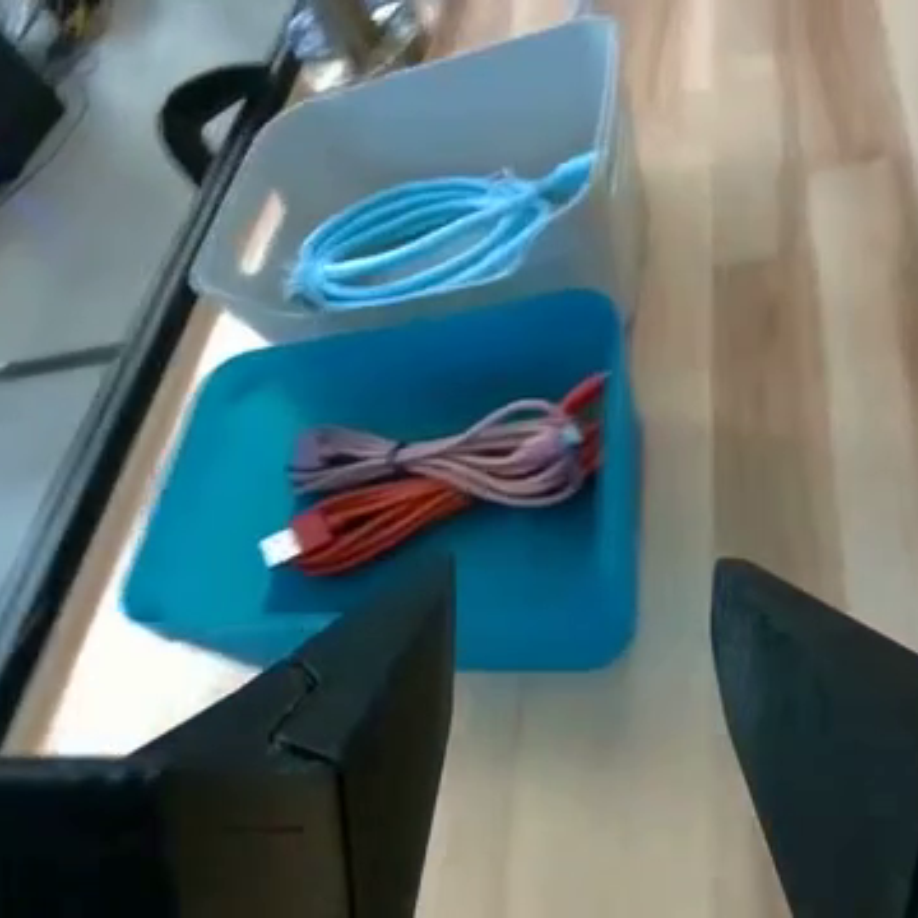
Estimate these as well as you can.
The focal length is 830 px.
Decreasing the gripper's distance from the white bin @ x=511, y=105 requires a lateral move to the left.
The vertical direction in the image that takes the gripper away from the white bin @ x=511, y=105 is down.
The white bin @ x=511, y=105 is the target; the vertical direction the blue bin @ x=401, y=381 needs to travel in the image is up.
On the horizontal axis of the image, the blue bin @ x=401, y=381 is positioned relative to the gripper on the left.
